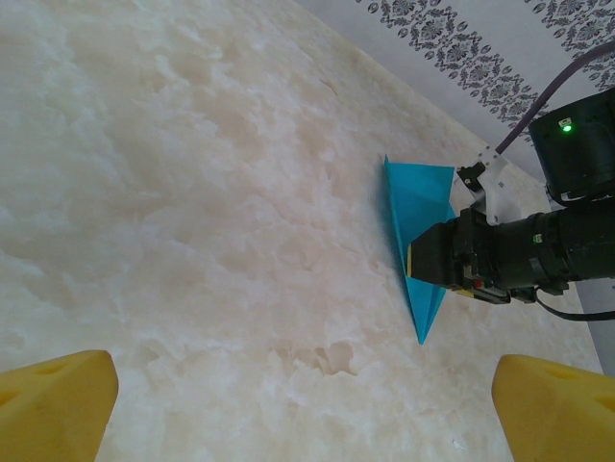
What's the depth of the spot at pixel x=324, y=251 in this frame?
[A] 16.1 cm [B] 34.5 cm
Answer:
[B]
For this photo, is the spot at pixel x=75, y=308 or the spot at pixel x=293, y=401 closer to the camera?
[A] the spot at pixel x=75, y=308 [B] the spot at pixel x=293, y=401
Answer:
[A]
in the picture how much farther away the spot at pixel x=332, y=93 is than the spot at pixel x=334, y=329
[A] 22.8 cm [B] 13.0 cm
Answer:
[B]
